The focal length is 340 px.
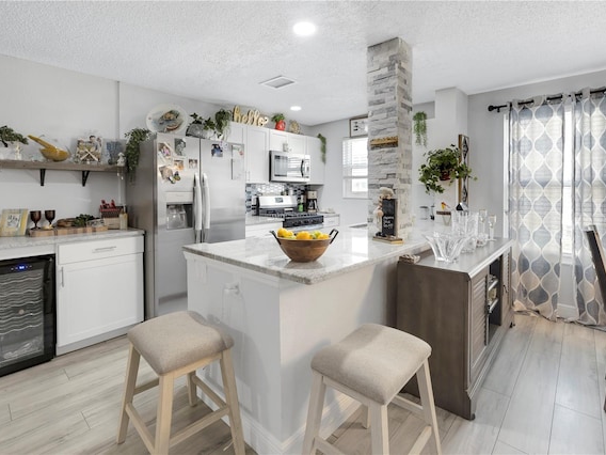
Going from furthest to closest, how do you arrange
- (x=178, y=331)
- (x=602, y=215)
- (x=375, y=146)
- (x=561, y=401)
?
(x=602, y=215) → (x=375, y=146) → (x=561, y=401) → (x=178, y=331)

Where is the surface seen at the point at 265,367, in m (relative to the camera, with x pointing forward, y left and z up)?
(1.68, 0.19, -0.69)

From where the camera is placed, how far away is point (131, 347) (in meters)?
1.71

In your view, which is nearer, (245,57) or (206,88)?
(245,57)

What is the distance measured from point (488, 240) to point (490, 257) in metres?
0.70

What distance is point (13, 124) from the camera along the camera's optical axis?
3048mm

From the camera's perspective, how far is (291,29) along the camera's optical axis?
2.49 metres

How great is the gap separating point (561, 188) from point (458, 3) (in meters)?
2.32

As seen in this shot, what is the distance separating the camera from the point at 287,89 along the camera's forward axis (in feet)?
12.7

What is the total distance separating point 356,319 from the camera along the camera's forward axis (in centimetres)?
204

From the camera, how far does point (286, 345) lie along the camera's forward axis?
1622 millimetres

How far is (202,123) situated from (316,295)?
108 inches

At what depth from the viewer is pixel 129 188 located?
3.65 m

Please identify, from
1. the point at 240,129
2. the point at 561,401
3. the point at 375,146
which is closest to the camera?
the point at 561,401

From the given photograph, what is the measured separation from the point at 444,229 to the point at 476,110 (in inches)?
72.1

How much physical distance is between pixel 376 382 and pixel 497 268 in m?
2.11

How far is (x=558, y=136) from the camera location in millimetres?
3460

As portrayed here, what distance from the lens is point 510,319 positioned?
3.19 m

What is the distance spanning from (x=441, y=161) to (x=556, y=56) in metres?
1.28

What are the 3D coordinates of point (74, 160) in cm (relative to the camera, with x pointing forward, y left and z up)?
(333, 221, 65)

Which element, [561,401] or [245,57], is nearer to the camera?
[561,401]

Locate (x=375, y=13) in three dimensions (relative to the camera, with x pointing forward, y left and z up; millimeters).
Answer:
(2271, -479, 1421)

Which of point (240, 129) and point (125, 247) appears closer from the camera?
point (125, 247)
